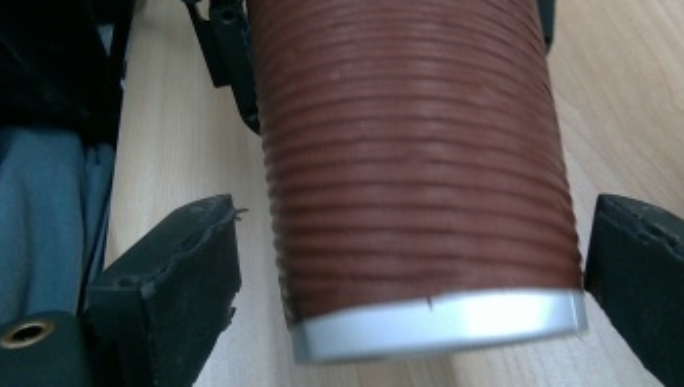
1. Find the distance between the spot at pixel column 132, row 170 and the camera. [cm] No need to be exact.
26
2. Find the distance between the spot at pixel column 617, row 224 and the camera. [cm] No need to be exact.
8
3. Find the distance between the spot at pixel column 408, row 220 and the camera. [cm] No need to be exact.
8
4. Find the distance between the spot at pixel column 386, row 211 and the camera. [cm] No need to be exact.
8
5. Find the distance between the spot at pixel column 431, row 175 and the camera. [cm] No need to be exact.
8
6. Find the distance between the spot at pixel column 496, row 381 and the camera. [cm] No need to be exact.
17
